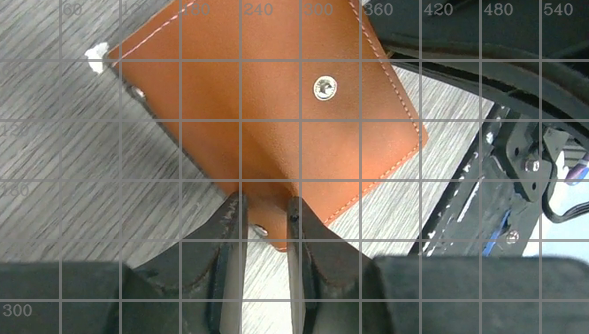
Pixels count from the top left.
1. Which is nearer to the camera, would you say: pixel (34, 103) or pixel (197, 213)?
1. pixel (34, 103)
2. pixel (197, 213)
1
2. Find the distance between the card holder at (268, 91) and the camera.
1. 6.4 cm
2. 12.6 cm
2
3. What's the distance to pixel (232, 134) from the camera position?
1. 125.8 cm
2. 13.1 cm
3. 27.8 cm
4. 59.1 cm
2
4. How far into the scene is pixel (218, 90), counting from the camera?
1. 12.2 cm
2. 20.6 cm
1
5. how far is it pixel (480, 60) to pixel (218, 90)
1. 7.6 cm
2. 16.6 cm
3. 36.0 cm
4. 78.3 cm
1
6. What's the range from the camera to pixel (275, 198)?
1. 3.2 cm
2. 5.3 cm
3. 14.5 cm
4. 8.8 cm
3
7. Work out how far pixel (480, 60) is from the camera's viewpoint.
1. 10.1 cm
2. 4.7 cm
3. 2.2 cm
1
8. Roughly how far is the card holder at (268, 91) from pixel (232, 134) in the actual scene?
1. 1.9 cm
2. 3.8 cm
1
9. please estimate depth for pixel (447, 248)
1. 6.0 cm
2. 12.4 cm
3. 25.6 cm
3
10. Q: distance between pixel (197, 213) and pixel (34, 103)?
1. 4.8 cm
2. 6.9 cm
2
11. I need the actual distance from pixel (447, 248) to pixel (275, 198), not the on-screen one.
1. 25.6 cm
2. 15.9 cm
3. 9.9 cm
2
